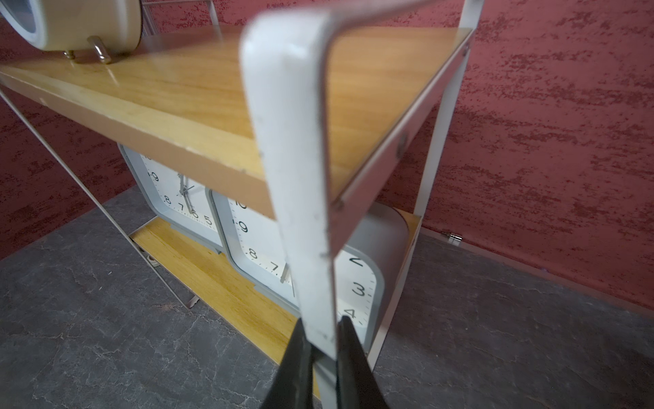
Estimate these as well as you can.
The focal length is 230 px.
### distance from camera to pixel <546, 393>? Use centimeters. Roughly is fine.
That's 28 centimeters.

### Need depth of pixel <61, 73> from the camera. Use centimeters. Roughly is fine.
Roughly 13 centimeters.

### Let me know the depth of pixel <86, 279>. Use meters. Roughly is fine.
Close to 0.42 meters.

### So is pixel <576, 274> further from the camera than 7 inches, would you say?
Yes.

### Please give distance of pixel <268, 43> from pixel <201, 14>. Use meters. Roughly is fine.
Approximately 0.64 meters.

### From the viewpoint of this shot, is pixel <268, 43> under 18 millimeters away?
No.

